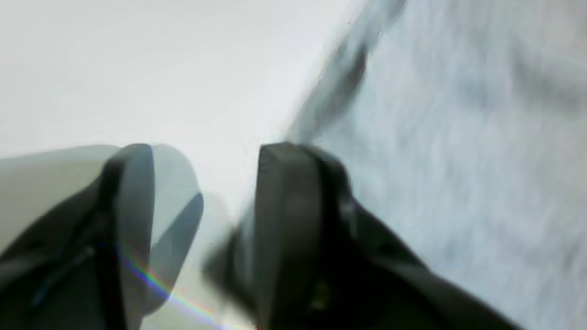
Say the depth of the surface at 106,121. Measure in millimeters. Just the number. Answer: 149
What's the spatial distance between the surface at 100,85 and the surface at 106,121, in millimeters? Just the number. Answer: 12
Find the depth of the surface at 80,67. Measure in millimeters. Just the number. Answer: 146
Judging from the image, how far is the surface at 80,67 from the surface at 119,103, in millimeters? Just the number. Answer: 17
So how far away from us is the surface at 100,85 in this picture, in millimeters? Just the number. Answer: 149
